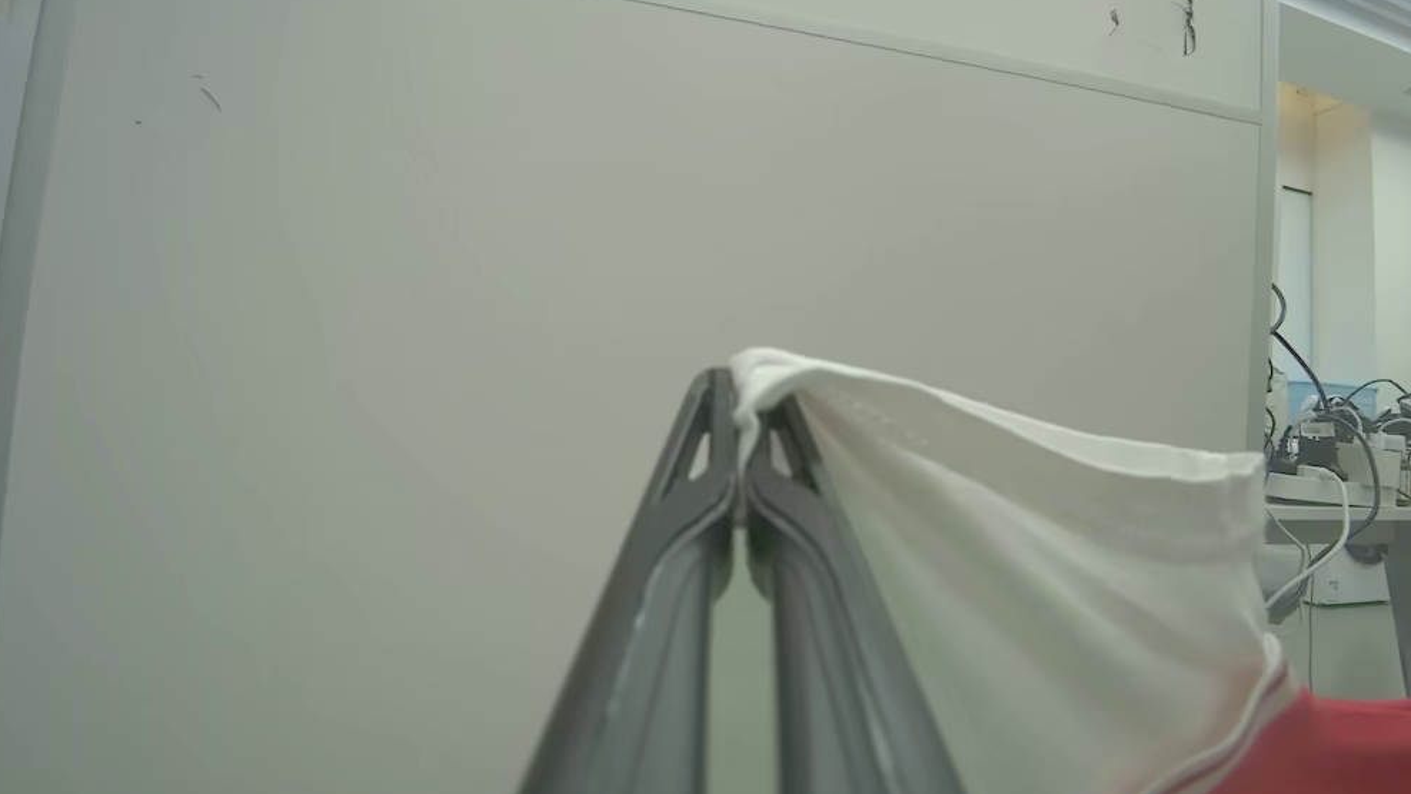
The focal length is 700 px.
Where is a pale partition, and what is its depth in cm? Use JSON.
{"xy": [513, 281], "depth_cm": 63.8}
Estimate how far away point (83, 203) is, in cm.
56.5
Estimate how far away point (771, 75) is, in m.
0.704
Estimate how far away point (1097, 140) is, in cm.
78.8
